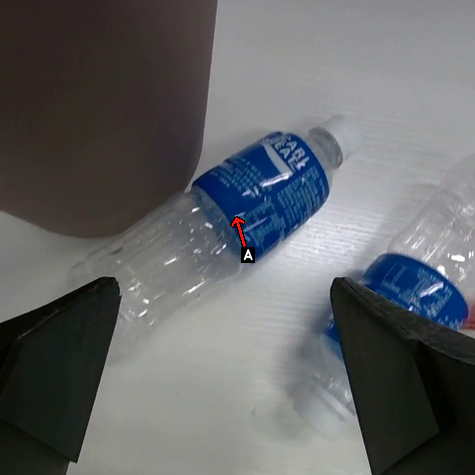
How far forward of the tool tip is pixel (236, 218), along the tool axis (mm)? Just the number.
69

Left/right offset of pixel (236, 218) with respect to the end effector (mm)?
5 right

